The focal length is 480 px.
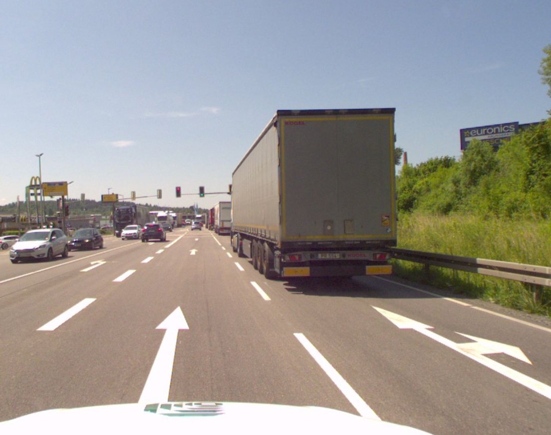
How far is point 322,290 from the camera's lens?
11.1 meters

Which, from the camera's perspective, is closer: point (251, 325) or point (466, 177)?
point (251, 325)

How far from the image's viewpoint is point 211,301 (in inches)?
371

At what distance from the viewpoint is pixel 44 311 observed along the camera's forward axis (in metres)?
7.74

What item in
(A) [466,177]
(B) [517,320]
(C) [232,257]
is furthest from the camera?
(A) [466,177]

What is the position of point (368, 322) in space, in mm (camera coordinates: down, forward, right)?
(1570, 7763, 1304)

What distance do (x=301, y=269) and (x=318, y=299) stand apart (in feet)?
2.65

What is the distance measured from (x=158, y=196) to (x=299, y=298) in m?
61.2

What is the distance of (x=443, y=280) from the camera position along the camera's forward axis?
12318mm

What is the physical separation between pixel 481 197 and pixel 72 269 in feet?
109

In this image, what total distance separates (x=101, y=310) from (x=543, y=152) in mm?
29201

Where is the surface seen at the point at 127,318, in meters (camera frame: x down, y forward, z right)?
(1.63, 7.51, -2.43)

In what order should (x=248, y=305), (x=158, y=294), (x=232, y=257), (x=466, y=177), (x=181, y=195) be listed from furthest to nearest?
(x=181, y=195)
(x=466, y=177)
(x=232, y=257)
(x=158, y=294)
(x=248, y=305)

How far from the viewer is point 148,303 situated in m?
8.95

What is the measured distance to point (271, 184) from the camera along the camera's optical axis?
459 inches

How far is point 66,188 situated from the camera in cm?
4576

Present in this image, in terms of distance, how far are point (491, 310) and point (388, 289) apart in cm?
244

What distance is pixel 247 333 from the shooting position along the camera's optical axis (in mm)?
6777

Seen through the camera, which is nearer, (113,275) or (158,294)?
(158,294)

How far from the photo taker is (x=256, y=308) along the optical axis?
863 cm

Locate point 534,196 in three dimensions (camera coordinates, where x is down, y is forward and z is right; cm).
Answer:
(-114, 3071, 1396)

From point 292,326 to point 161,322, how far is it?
198 cm

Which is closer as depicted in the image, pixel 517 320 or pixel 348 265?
pixel 517 320
